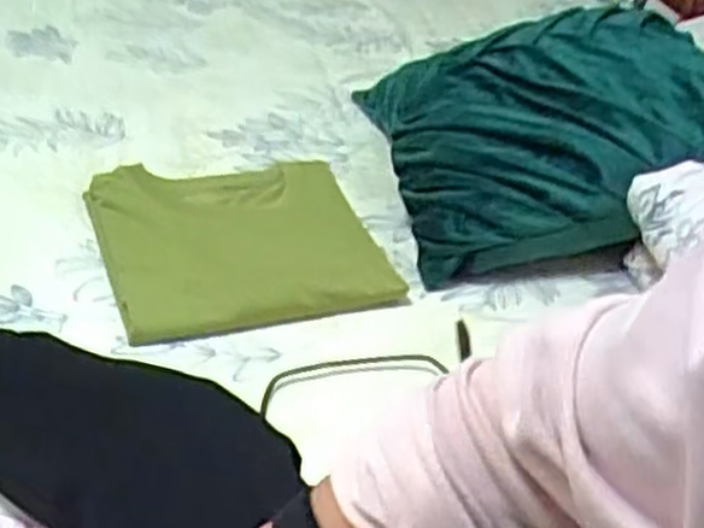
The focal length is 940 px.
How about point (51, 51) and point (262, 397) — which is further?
point (51, 51)

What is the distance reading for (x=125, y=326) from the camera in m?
0.854

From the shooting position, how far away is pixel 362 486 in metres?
0.415

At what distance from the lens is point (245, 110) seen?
1264 millimetres

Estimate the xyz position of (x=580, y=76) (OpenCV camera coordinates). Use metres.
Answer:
(0.252, -0.207, 1.040)

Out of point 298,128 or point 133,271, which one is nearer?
point 133,271

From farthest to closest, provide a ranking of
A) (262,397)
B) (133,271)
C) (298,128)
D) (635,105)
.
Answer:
(298,128), (635,105), (133,271), (262,397)

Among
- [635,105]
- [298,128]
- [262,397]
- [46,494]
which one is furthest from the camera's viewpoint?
[298,128]

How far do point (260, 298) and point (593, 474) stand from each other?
55.8 centimetres

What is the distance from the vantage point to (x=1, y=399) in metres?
0.637

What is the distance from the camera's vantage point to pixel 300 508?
45.0cm

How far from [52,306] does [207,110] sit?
1.506 feet

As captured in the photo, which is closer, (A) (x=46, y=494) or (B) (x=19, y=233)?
(A) (x=46, y=494)

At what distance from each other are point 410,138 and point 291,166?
0.145 meters

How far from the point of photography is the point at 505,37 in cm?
116.2

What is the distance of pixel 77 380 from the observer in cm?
64.3

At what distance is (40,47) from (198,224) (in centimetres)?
55.7

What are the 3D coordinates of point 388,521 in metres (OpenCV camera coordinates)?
(0.016, 0.110, 0.401)

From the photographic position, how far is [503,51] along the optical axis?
1.127 m

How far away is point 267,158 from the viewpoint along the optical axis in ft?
3.696

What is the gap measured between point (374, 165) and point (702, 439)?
903mm

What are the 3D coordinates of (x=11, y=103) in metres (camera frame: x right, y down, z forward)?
(-0.444, -0.210, 1.217)

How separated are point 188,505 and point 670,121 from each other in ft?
2.213
